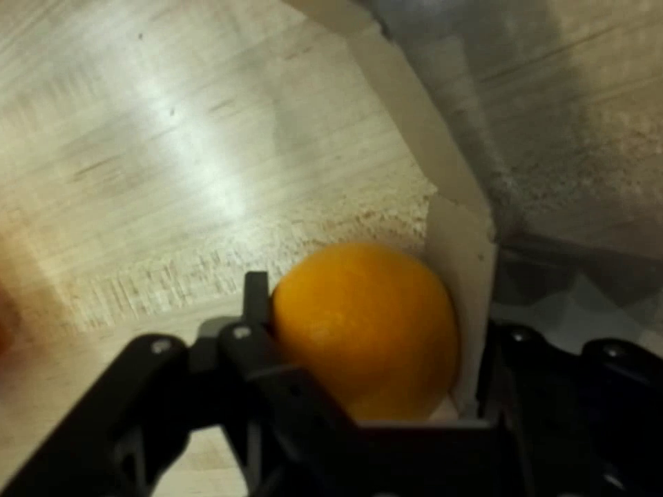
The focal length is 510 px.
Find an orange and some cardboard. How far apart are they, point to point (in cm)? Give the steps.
Orange: at (364, 313), depth ≈ 12.4 cm
Cardboard: at (459, 242), depth ≈ 13.6 cm
Gap in the image plane ≈ 3.3 cm
Depth gap = 13.6 − 12.4 = 1.2 cm
Straight-line distance = √(gap in the image plane² + depth gap²) = √(3.3² + 1.2²) = 3.5 cm
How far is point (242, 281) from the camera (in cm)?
19.5
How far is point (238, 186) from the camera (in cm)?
18.2
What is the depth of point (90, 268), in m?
0.225
